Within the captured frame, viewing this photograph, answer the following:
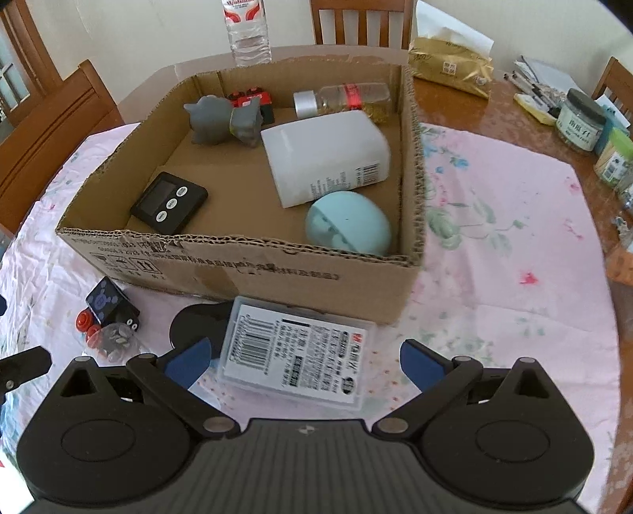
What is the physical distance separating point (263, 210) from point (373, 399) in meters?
0.156

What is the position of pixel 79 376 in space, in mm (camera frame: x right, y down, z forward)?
(-71, 33, 68)

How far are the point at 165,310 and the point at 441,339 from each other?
0.198 meters

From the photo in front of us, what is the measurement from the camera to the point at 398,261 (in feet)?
0.385

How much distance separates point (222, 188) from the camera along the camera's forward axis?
0.239 m

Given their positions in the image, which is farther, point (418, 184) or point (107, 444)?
point (418, 184)

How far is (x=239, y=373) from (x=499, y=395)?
0.136m

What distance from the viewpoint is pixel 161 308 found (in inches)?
8.12

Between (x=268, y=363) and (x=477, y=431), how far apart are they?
0.422ft

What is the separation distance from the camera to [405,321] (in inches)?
7.16

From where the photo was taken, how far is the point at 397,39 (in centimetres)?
80.7

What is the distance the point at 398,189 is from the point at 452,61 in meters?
0.277

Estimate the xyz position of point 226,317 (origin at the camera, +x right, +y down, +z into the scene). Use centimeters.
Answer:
(-5.2, 3.0, 18.6)

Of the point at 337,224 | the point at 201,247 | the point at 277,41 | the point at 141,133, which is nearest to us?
the point at 201,247

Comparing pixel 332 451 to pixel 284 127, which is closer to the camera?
pixel 332 451

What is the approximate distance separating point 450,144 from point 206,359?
11.77 inches

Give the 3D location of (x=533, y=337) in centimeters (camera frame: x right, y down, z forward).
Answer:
(16.4, 4.7, 16.2)

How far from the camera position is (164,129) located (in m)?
0.263

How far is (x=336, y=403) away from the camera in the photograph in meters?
0.155

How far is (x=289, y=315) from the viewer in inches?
6.75

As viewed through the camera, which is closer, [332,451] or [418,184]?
[332,451]

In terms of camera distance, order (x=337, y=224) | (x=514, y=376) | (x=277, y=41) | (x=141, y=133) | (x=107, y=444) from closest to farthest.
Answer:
(x=107, y=444)
(x=514, y=376)
(x=337, y=224)
(x=141, y=133)
(x=277, y=41)

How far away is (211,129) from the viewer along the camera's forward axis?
0.248 metres
